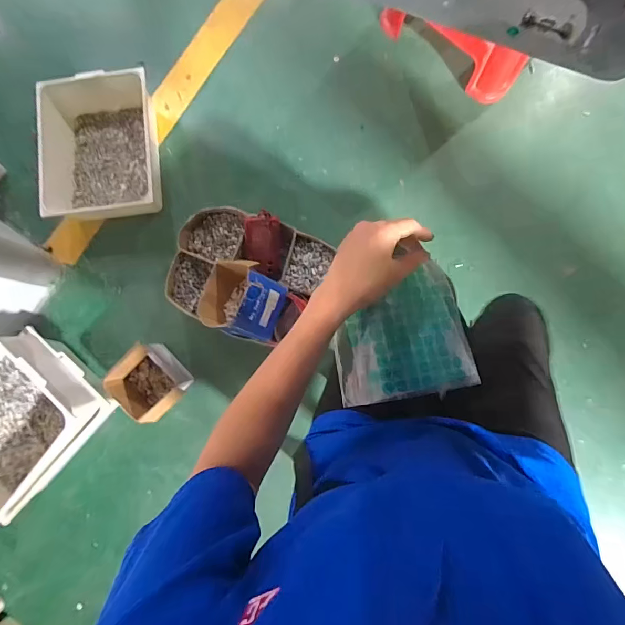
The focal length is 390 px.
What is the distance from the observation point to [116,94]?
109.5cm

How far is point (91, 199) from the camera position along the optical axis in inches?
40.81

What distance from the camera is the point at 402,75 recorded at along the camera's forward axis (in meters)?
1.019

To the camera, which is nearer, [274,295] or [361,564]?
[361,564]

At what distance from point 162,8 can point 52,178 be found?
687 millimetres

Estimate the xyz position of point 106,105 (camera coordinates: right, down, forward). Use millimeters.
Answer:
(-592, -594, 1090)

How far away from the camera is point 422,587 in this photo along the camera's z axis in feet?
0.740

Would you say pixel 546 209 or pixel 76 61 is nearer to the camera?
pixel 546 209

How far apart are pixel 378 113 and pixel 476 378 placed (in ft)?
2.782

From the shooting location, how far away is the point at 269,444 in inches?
14.66

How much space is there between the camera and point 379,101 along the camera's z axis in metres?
1.008

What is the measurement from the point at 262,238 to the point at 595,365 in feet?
2.781

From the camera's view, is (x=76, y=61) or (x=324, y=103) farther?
(x=76, y=61)

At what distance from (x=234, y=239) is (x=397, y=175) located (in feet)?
1.473

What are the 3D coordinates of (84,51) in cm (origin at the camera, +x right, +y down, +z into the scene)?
(-70.2, -80.3, 116.7)

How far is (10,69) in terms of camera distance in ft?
3.648

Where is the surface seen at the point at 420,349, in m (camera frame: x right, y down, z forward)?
(0.107, 0.037, 0.386)

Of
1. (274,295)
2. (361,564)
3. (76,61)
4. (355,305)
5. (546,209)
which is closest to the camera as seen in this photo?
(361,564)

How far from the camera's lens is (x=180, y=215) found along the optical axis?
40.90 inches

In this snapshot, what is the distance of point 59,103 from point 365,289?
3.554ft

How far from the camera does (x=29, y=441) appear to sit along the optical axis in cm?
85.9

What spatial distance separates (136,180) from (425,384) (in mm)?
974

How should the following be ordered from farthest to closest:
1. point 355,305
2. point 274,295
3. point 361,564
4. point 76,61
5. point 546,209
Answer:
point 76,61 → point 546,209 → point 274,295 → point 355,305 → point 361,564
